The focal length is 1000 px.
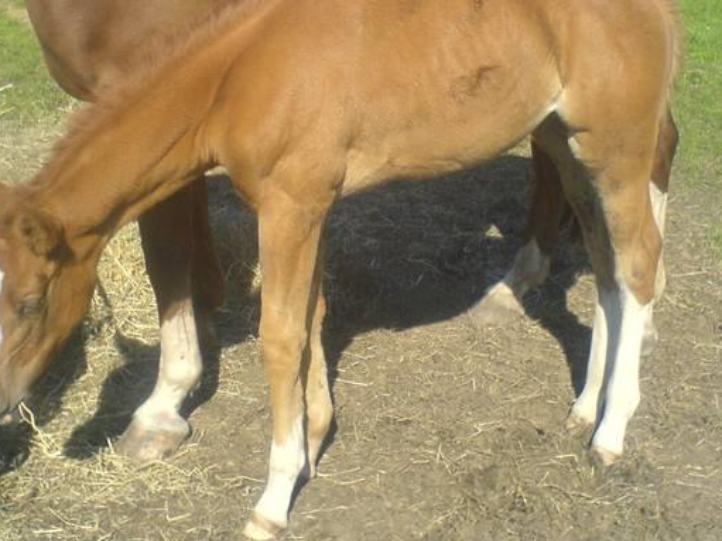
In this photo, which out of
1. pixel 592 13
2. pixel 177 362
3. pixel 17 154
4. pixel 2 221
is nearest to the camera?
pixel 2 221

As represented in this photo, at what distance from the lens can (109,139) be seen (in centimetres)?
273

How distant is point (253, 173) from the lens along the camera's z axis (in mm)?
2760

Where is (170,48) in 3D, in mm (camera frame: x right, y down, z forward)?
(-549, -638, 2826)

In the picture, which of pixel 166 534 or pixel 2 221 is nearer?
pixel 2 221

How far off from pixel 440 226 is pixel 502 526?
2484mm

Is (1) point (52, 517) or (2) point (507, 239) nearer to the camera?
(1) point (52, 517)

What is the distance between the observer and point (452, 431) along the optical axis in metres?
3.57

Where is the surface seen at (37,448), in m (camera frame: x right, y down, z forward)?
(-1.12, 0.62, 3.46)

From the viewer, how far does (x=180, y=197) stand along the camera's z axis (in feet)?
11.2

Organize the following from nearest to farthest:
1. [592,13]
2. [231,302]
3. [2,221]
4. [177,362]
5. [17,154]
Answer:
1. [2,221]
2. [592,13]
3. [177,362]
4. [231,302]
5. [17,154]

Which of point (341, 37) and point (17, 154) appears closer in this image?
point (341, 37)

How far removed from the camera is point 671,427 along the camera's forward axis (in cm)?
358

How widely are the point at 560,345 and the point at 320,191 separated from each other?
1800 mm

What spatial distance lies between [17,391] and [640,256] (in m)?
1.99

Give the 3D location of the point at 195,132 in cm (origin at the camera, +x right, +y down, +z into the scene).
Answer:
(-47, -39, 281)

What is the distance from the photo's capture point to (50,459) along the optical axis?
3.40 m

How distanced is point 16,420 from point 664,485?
7.23 feet

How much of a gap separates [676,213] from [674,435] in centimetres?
218

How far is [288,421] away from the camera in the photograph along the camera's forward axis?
3030 mm

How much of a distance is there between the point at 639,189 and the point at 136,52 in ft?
5.53

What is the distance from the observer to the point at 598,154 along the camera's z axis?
10.2 ft

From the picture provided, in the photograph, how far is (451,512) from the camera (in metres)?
3.14
